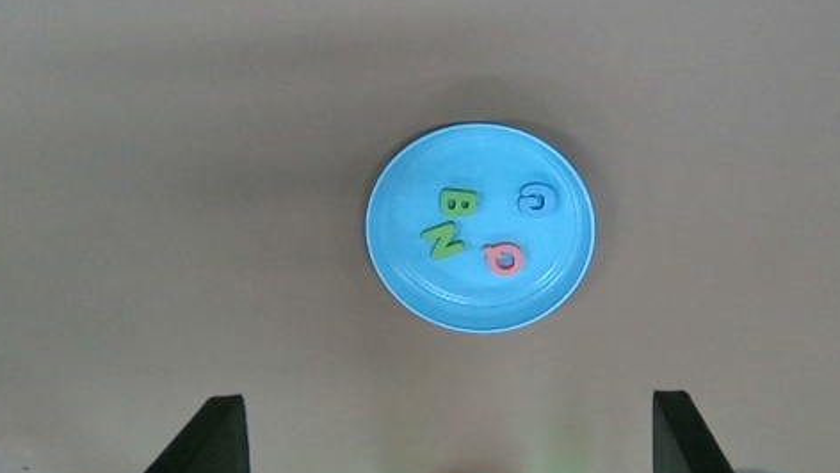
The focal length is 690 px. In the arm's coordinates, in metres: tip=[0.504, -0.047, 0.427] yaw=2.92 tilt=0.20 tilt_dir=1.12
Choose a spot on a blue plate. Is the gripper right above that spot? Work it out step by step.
Blue plate: pixel (492, 169)
Going straight down, the gripper lands at: (499, 69)
Offset right in the image ~ -0.007 m
Offset up in the image ~ -0.087 m
Image right, in the arm's axes = (cos(yaw), sin(yaw)) = (cos(2.92), sin(2.92)) = (-0.976, 0.220)
Image up, in the arm's axes = (-sin(yaw), cos(yaw)) = (-0.220, -0.976)
Move = offset right * image right + offset up * image up = -0.007 * (-0.976, 0.220) + (-0.087) * (-0.220, -0.976) = (0.026, 0.083) m
Target = tip + move = (0.504, -0.047) + (0.026, 0.083) = (0.530, 0.036) m
Distance to move = sqrt(0.026**2 + 0.083**2) = 0.087 m
Lined up (within 0.02 m)? 0.087 >= 0.02, so no
